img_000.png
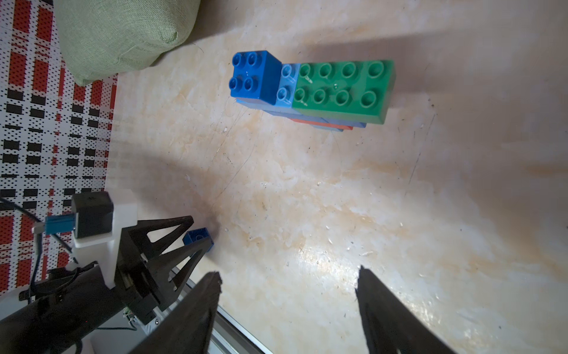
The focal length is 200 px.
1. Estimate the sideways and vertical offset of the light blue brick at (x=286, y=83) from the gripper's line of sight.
0.1 centimetres to the left, 7.8 centimetres up.
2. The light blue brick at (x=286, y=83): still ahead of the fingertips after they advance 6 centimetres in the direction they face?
Yes.
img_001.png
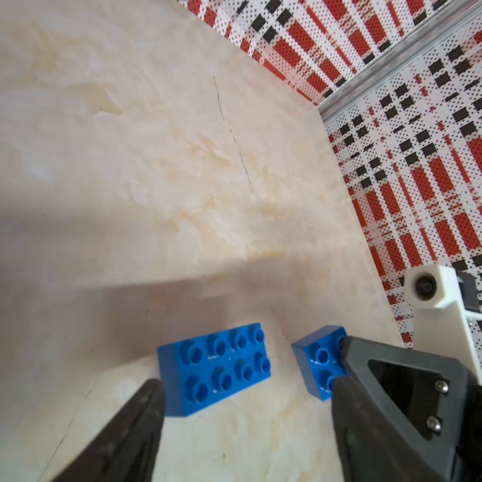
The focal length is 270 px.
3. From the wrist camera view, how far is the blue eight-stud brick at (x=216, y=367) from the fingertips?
5.4 centimetres.
